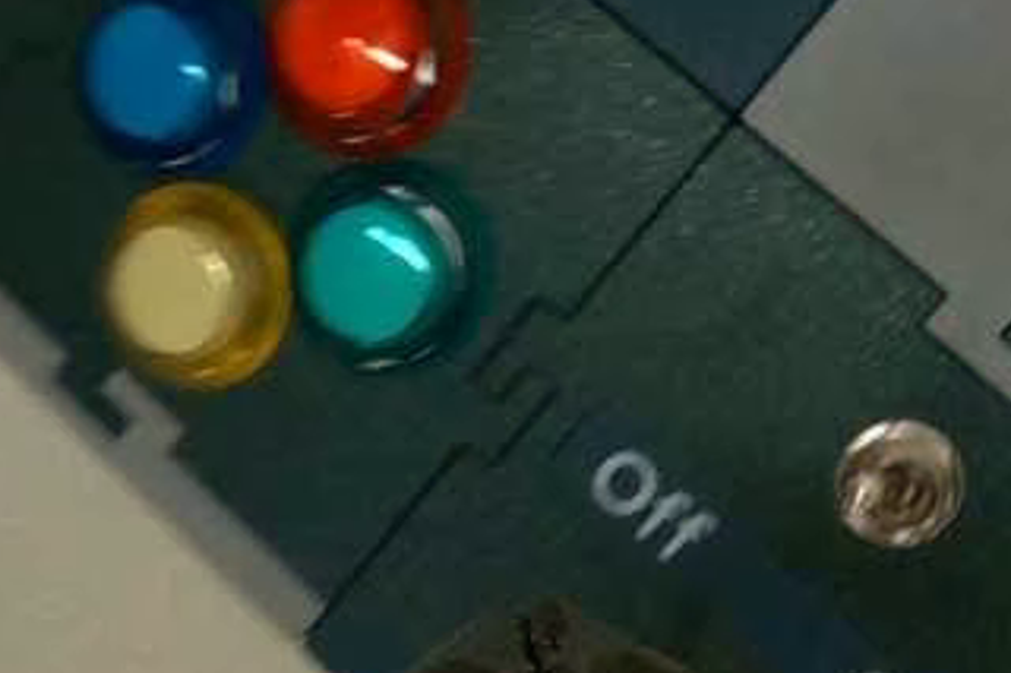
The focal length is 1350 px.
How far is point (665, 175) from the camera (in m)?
0.192
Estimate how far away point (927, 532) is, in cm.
18.7
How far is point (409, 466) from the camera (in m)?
0.212
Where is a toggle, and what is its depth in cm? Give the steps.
Pixel: (898, 488)
Opposite edges: (835, 483), (965, 483)
Apparent size = 965 - 835 = 130 px
True size ≈ 1.7 cm
Depth = focal length · true size / apparent size = 1350 · 1.7 / 130 = 17.7 cm
